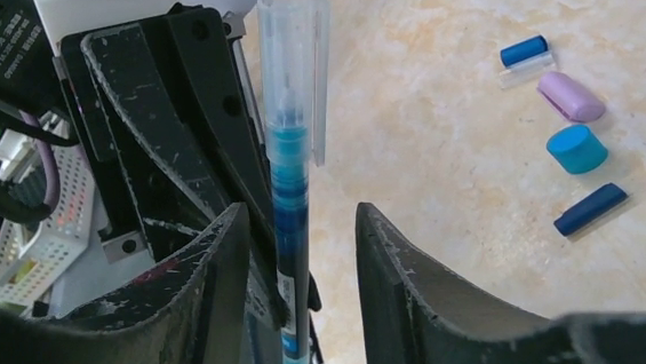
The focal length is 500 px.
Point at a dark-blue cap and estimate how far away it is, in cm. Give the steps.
Position in the image: (591, 208)
Endpoints: (558, 229), (620, 189)
Apparent size = sqrt((620 - 558)^2 + (229 - 189)^2) = 74 px
Real size: about 4.1 cm
Distance = focal length * real size / apparent size = 500 * 4.1 / 74 = 27.7 cm
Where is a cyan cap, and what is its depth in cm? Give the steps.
Position in the image: (576, 148)
Endpoints: (560, 164), (594, 135)
Apparent size = sqrt((594 - 560)^2 + (164 - 135)^2) = 45 px
Real size: about 2.5 cm
Distance = focal length * real size / apparent size = 500 * 2.5 / 45 = 27.8 cm
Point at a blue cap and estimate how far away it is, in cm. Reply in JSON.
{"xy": [525, 50], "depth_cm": 36.3}
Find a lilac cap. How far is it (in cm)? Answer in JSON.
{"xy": [571, 95], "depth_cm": 31.2}
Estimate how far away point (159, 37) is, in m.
0.189
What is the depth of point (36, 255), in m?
0.794
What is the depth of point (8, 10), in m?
0.233
